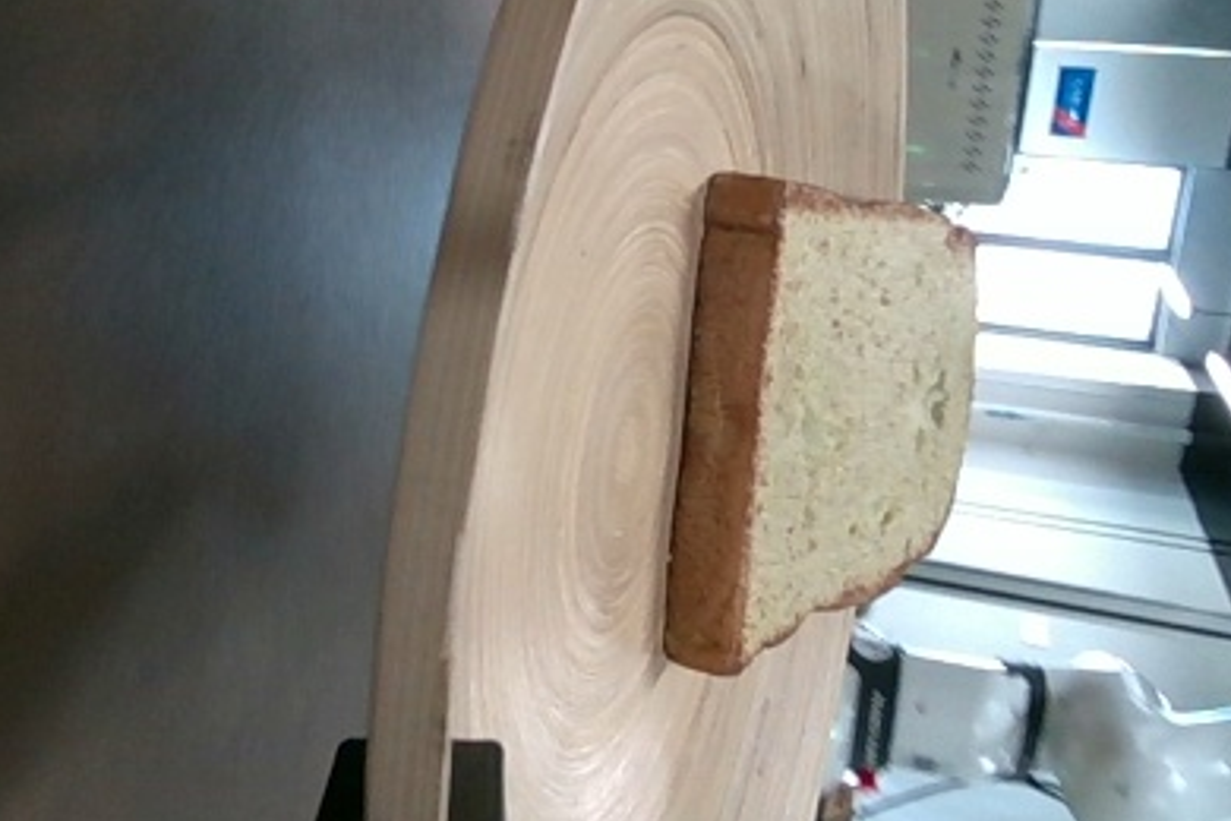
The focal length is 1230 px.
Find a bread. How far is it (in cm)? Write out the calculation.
Position in the image: (828, 367)
Endpoints: (806, 613), (847, 201)
Apparent span = √((847 − 806)² + (613 − 201)²) = 414 px
Actual span ≈ 9.6 cm
Depth = focal length × actual span ÷ apparent span = 1230 × 9.6 ÷ 414 = 28.5 cm
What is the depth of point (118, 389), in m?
0.193
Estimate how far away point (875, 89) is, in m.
0.307
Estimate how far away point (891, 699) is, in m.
1.088
